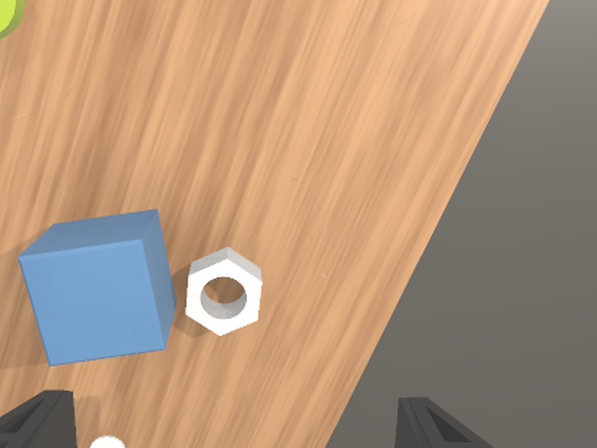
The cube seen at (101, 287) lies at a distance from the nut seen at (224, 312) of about 65 millimetres.
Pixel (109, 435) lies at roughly 280 millimetres from the camera.
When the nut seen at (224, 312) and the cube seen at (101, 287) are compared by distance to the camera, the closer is the cube.
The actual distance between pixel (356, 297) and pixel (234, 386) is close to 76 millimetres.
